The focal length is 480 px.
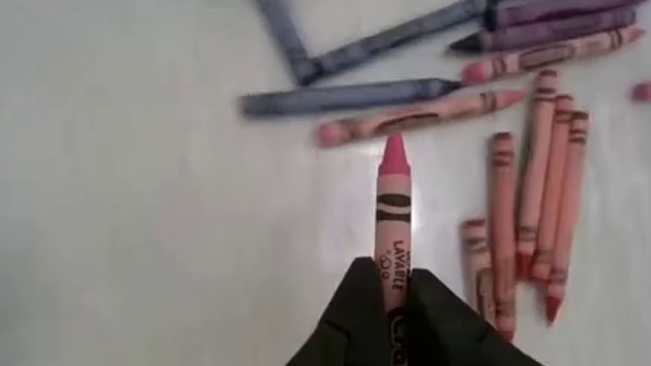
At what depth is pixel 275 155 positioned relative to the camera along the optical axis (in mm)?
183

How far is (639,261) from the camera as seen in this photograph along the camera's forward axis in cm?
20.7

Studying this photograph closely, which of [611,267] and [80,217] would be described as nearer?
[80,217]

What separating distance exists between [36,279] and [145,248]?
0.034 meters

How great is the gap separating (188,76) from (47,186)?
6.2cm

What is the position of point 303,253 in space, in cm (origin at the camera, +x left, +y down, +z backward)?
(0.8, 2.6, -17.6)

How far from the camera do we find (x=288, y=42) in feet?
0.622

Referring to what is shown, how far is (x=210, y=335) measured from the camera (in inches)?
6.40

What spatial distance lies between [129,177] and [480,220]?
5.29 inches

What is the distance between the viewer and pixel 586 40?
0.215 m

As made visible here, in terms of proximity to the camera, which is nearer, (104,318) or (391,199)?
(391,199)

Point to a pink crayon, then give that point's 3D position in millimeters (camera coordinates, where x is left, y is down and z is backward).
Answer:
(391, 230), at (-14, 10, -100)

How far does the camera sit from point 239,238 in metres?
0.173

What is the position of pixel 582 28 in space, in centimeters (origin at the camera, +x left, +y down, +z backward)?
(-11.9, -7.1, -21.8)

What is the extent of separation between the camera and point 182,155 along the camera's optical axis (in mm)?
176

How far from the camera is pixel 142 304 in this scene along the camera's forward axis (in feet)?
0.527

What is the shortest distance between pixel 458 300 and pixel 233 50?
0.142 m

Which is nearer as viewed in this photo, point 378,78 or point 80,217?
point 80,217
